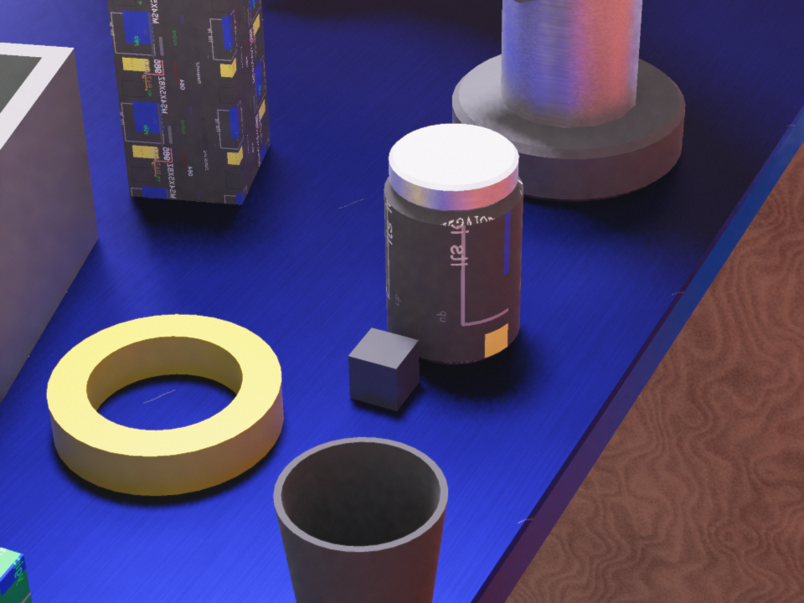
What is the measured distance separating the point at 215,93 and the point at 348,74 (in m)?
0.190

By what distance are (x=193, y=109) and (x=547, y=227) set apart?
0.696 ft

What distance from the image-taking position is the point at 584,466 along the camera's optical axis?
2.931ft

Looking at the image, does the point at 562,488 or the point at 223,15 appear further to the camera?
the point at 223,15

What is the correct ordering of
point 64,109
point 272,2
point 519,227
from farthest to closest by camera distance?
1. point 272,2
2. point 64,109
3. point 519,227

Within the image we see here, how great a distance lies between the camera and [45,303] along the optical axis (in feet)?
3.155

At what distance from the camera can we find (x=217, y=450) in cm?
84.7

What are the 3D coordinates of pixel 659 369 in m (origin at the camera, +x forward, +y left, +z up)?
(1.578, -0.223, -0.059)

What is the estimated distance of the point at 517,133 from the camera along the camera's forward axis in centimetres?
105.8

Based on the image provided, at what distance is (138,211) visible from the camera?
106.0cm

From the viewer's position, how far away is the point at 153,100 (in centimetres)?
103.2

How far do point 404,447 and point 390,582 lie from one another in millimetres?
61

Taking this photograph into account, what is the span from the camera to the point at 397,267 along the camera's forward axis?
909mm

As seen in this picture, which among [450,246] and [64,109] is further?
[64,109]

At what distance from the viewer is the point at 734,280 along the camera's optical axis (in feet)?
4.902

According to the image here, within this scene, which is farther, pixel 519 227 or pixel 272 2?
pixel 272 2

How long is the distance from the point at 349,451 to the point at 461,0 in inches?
24.19

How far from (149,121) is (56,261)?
11.4 cm

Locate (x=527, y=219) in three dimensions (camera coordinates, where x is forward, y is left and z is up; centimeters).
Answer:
(104.7, -7.2, 4.7)

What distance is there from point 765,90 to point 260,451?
1.551 ft

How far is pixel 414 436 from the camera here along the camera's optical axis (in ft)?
2.903

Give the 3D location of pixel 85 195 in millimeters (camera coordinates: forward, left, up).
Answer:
(1009, 175, 59)

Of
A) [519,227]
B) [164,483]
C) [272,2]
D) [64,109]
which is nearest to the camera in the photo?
[164,483]
